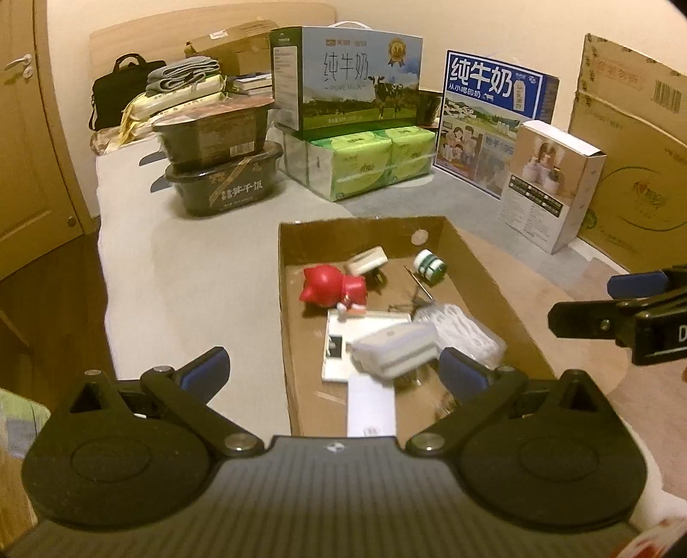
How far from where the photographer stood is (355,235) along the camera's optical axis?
0.39 meters

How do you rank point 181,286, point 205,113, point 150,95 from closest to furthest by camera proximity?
point 181,286 < point 205,113 < point 150,95

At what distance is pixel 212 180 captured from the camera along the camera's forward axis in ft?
1.51

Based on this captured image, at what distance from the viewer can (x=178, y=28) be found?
0.99 metres

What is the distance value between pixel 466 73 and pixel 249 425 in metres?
0.69

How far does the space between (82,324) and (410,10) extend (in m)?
1.97

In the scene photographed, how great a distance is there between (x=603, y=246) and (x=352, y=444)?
25.93 inches

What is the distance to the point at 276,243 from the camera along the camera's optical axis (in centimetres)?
44.9

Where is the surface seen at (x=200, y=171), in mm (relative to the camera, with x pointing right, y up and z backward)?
(-210, 156, -453)

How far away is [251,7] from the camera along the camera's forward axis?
1132 mm

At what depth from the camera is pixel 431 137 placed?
593mm

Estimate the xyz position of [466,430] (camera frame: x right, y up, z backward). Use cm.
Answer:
(3.0, -3.6, -6.2)

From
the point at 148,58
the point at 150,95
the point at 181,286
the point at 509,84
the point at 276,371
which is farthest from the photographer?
the point at 148,58

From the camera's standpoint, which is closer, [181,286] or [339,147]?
[181,286]

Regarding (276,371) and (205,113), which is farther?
(205,113)

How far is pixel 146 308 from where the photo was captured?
34.6 cm

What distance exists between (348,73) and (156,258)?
43.2 cm

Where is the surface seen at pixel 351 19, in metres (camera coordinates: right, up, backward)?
(0.095, 1.431, -1.403)

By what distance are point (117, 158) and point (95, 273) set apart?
0.65m

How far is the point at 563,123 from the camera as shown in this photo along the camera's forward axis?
78.4 centimetres

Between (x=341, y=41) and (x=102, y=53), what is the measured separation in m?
1.24

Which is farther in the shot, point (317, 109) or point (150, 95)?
point (150, 95)

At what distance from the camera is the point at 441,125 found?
2.068ft
